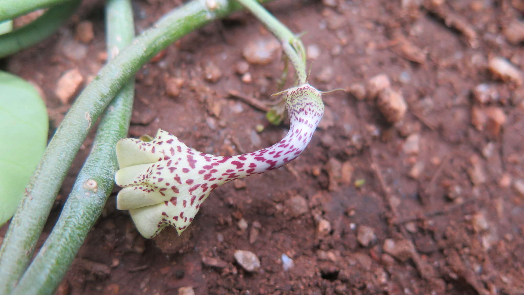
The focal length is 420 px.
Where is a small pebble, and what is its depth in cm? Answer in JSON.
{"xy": [261, 51], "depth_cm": 11.1}
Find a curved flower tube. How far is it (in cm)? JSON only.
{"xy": [198, 173], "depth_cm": 7.5}
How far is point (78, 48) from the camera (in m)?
0.11
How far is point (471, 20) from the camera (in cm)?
12.6
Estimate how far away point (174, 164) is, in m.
0.07
